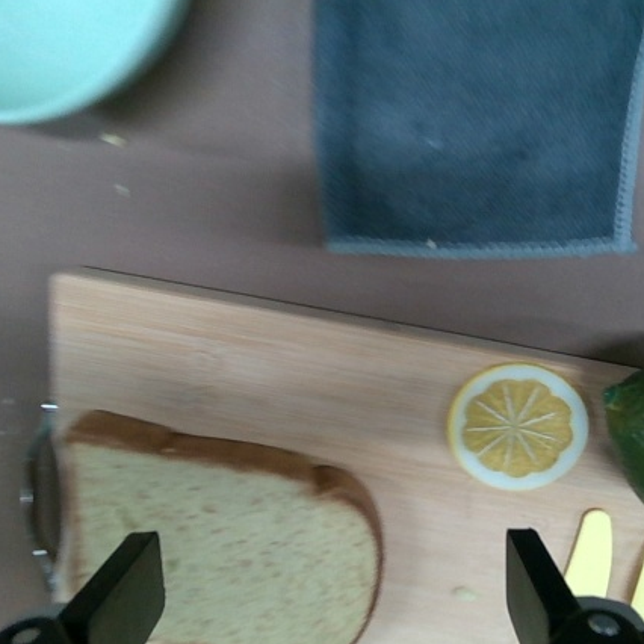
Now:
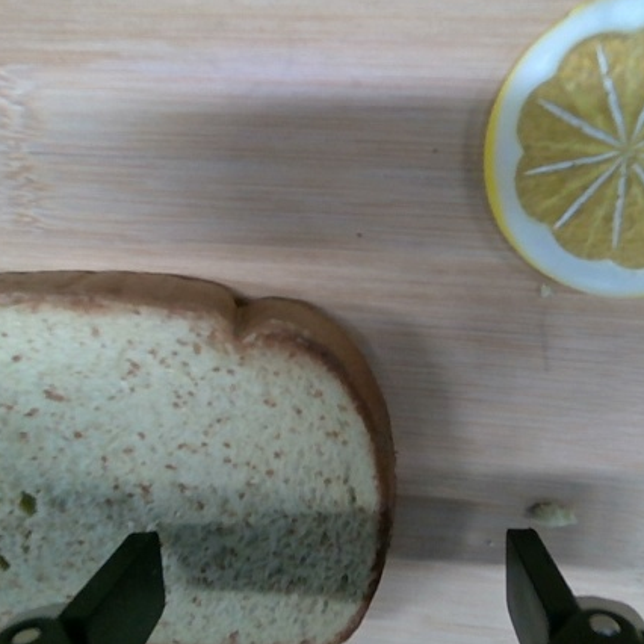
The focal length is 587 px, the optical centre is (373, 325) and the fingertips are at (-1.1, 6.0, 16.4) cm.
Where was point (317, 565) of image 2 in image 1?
[335, 612]
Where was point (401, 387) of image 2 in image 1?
[392, 519]
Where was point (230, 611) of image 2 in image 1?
[279, 635]
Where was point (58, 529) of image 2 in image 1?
[187, 581]
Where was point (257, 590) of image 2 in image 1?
[298, 624]
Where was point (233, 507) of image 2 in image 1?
[295, 577]
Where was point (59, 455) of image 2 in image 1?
[202, 540]
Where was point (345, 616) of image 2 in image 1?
[346, 642]
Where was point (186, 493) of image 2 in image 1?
[269, 567]
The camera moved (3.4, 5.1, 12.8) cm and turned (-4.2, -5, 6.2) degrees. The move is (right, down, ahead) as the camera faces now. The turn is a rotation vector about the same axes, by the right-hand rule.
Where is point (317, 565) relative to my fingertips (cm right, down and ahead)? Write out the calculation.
In image 1: (335, 612)
Lens distortion: small
With the camera's turn undone = (335, 612) rotated by (4.2, 5, -6.2) degrees = (415, 560)
Shift in x = 415 - 317 = 98 px
Pixels from centre = 415 - 373 = 42 px
Depth = (focal length * move right - pixels from centre * move ahead) / shift = (587 * 3.4 - 42 * 12.8) / 98 = (1995.8 - 537.6) / 98 = 1458.2 / 98 = 14.9 cm
Right of the camera = (x - centre x) * depth / focal length = (317 - 373) * 14.9 / 587 = -1.4 cm
Down from the camera = (y - centre y) * depth / focal length = (565 - 325) * 14.9 / 587 = 6.1 cm
From the fingertips = (right, down, depth) - fingertips = (-1.4, 6.1, 14.9) - (-1.1, 6.0, 16.4) = (-0.3, 0.1, -1.5) cm
Between the fingers? yes
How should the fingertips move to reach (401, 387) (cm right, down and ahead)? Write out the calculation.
In image 1: (392, 519)
Lens distortion: small
With the camera's turn undone = (392, 519) rotated by (4.2, 5, -6.2) degrees = (461, 468)
Shift in y = 468 - 387 = 81 px
Pixels from centre = 468 - 325 = 143 px
Depth = (focal length * move down - pixels from centre * move ahead) / shift = (587 * 5.1 - 143 * 12.8) / 81 = (2993.7 - 1830.4) / 81 = 1163.3 / 81 = 14.4 cm
Right of the camera = (x - centre x) * depth / focal length = (401 - 373) * 14.4 / 587 = 0.7 cm
Down from the camera = (y - centre y) * depth / focal length = (387 - 325) * 14.4 / 587 = 1.5 cm
From the fingertips = (right, down, depth) - fingertips = (0.7, 1.5, 14.4) - (-1.1, 6.0, 16.4) = (1.8, -4.5, -2.0) cm
Between the fingers? no
